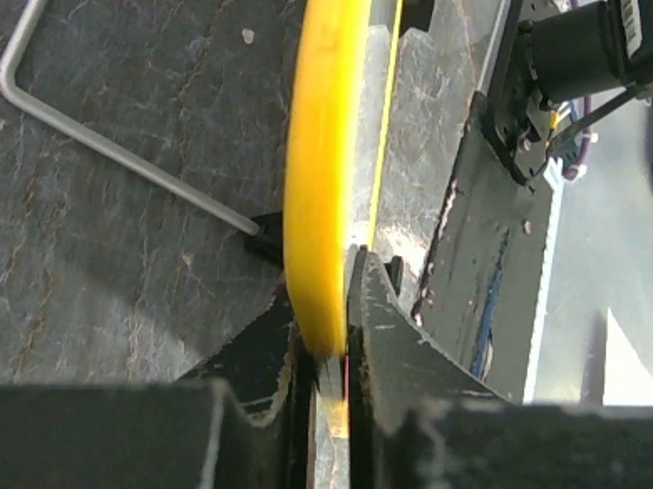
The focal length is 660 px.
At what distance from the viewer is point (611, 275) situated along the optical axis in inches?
22.25

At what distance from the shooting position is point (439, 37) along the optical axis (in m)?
0.391

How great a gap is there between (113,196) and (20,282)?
1.55 inches

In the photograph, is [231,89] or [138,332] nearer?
[138,332]

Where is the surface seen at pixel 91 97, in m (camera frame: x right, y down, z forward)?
(-0.075, -0.047, 0.207)

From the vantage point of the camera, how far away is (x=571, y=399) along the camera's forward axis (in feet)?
1.514

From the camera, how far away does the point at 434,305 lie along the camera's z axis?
0.344 m

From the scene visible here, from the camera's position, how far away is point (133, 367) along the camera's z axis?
0.208 metres

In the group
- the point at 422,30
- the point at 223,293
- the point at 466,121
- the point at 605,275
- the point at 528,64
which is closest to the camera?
the point at 223,293

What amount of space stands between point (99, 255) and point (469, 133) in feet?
0.862

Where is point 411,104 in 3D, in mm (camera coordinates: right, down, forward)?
(46, -77, 354)

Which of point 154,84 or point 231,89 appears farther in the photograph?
point 231,89

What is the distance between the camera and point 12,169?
0.609ft

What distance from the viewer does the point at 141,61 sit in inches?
8.77

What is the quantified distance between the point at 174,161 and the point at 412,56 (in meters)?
0.185

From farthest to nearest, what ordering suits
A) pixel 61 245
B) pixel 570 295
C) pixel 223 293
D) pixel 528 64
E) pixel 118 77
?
pixel 570 295 > pixel 528 64 > pixel 223 293 > pixel 118 77 > pixel 61 245

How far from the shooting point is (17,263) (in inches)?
7.27

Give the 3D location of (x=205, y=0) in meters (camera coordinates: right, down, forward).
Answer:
(-0.047, -0.095, 0.249)

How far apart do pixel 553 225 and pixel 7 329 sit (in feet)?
1.294

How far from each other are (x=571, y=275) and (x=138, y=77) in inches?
14.85

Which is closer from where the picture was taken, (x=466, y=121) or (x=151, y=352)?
(x=151, y=352)

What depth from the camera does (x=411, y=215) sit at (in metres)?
0.339

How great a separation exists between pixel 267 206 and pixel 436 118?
15.4cm
